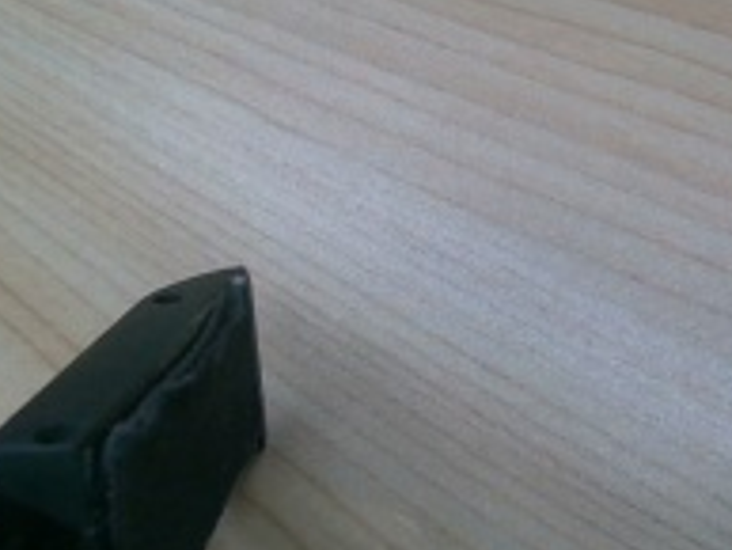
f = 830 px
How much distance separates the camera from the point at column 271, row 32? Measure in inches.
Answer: Maybe 5.6 inches.
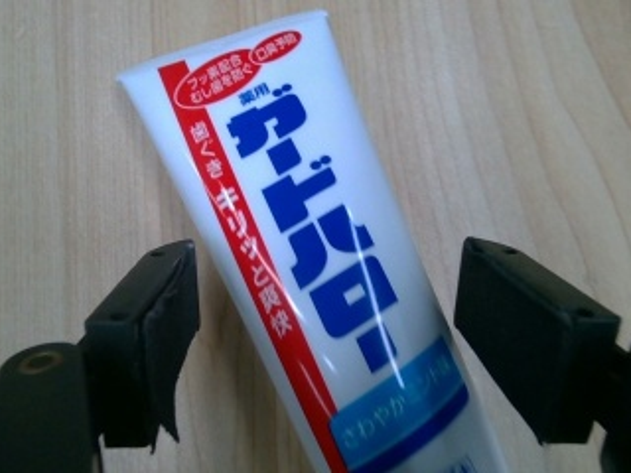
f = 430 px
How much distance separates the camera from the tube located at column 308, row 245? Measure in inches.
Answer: Maybe 3.8 inches.
